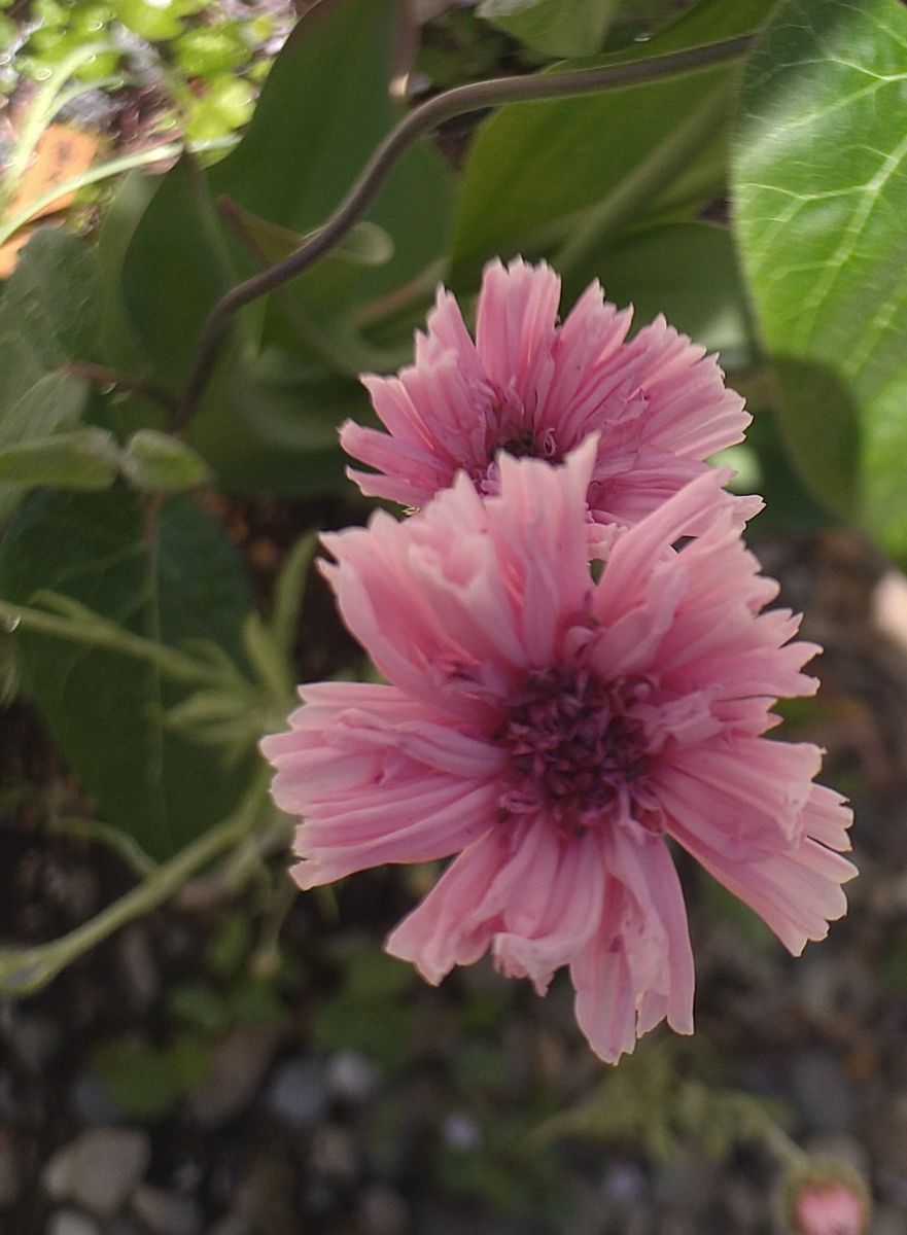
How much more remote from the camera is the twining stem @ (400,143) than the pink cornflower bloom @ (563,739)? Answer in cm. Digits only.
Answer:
2.2
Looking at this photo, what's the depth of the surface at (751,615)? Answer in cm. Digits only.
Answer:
12.3
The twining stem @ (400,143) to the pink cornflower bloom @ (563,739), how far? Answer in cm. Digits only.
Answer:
5.9
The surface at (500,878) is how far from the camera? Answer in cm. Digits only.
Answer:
12.6
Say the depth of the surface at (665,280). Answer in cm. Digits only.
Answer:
20.0
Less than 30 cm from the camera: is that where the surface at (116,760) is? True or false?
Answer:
true
